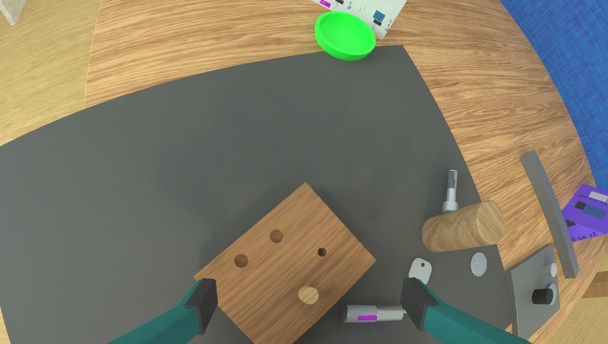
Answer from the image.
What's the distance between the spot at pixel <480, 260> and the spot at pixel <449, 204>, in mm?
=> 75 millimetres
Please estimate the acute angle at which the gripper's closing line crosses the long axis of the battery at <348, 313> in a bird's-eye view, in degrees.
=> 6 deg
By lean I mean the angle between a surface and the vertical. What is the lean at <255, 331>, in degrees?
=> 90 deg
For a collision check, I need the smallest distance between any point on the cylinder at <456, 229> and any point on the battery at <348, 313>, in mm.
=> 59 millimetres
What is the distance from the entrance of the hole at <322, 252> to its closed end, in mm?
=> 8 millimetres
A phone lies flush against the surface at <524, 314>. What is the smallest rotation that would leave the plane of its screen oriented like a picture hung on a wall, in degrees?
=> 90 deg
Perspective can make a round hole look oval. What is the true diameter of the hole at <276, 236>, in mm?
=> 9 millimetres
